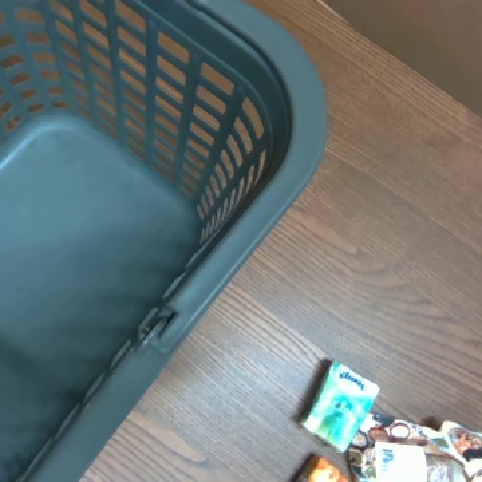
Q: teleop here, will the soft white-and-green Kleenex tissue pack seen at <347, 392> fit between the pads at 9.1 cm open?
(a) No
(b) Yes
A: b
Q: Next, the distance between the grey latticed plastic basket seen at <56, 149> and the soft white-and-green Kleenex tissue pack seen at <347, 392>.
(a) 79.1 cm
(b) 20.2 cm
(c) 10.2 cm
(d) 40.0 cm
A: d
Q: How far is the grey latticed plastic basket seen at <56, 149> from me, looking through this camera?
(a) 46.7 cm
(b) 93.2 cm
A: a
